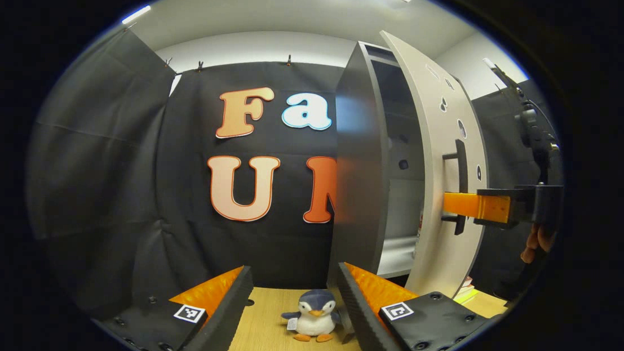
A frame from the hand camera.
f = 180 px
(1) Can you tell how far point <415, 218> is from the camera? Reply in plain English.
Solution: The camera depth at point <415, 218> is 607 millimeters.
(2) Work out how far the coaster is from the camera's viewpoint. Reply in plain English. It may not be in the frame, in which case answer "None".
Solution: None
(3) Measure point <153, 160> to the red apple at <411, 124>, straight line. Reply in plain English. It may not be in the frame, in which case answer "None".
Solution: None
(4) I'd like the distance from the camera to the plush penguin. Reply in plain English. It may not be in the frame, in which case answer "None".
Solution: The camera is separated from the plush penguin by 342 millimeters.
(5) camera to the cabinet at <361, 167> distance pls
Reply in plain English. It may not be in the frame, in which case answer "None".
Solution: The camera depth at the cabinet at <361, 167> is 415 millimeters.
